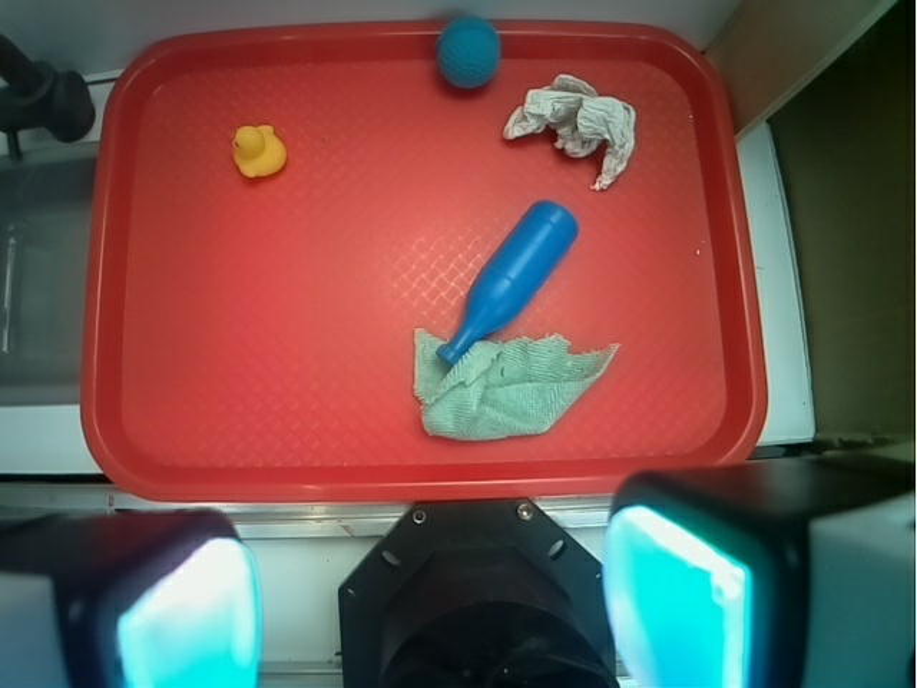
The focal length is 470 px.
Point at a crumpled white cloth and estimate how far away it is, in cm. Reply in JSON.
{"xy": [578, 122], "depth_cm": 26.6}
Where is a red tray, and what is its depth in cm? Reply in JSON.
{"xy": [288, 402], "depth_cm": 28.2}
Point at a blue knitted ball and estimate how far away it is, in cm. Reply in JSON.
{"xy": [469, 49], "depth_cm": 27.3}
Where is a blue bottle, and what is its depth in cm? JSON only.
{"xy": [509, 280], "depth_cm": 26.0}
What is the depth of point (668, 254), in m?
0.29
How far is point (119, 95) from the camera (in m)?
0.29
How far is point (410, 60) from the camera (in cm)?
30.2
